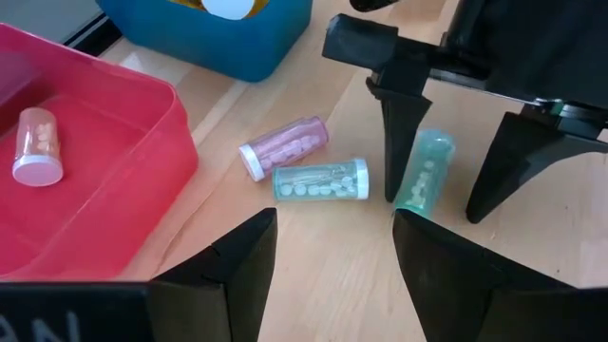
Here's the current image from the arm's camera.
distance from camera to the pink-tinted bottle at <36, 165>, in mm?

215 mm.

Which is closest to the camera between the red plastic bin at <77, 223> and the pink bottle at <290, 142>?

The red plastic bin.

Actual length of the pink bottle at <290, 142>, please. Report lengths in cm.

6.4 cm.

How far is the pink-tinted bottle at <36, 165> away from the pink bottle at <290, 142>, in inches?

7.1 in.

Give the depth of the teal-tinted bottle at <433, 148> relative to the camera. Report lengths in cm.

22.4 cm.

